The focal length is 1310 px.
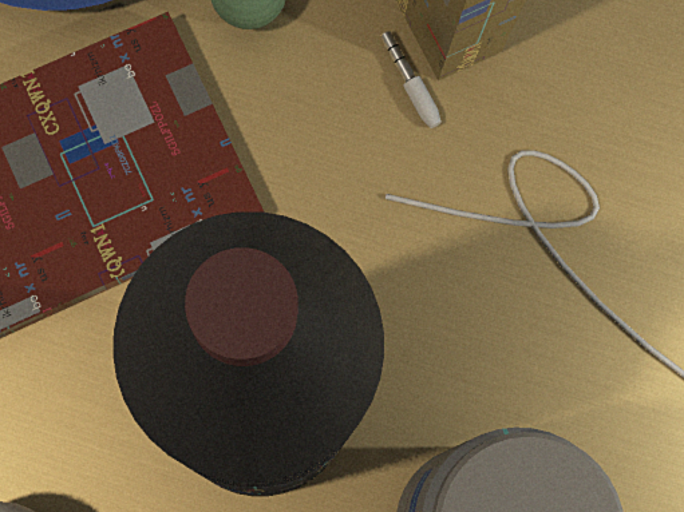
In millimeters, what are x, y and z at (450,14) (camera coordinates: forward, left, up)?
(615, -51, 114)

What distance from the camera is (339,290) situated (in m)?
0.404

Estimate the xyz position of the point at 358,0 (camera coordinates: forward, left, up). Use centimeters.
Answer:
(69.7, -0.9, 13.6)

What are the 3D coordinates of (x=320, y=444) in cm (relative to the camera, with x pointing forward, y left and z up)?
(41.1, 0.7, -5.9)

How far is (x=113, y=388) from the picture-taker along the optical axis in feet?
2.133

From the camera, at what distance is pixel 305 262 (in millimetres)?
398

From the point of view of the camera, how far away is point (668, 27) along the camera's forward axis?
27.63 inches

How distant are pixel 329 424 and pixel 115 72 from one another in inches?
12.57

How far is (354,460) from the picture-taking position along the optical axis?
64.8 cm

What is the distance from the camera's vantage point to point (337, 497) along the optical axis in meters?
0.644

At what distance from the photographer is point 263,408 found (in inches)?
15.12

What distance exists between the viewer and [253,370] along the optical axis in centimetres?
36.7

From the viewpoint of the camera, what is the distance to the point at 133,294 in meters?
0.417
